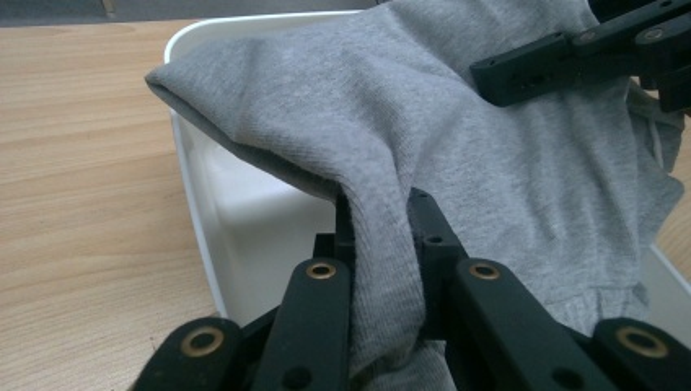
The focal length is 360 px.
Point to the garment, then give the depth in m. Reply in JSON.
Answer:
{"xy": [457, 123], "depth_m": 0.140}

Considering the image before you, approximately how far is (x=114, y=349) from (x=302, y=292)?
18.2 cm

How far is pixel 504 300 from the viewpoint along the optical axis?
6.3 centimetres

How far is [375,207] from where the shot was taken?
8.2 centimetres

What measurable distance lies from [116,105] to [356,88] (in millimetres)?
250

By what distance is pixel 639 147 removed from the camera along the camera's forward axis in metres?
0.154

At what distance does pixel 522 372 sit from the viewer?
4.8 cm

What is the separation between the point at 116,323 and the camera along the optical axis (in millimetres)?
196

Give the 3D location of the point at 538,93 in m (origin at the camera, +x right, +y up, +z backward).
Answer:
(0.086, 0.045, -0.156)

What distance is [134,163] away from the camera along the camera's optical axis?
253 millimetres

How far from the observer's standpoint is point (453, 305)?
7.3 cm

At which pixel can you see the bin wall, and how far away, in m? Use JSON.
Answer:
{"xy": [243, 212], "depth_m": 0.249}

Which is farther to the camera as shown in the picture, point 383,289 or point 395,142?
point 395,142

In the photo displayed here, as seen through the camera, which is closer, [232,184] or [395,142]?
[395,142]

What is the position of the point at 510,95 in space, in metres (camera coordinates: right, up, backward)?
(0.075, 0.046, -0.161)

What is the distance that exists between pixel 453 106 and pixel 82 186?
24.3cm

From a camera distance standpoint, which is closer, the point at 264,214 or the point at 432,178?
the point at 432,178

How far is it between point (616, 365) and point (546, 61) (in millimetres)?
127

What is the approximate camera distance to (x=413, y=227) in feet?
0.283
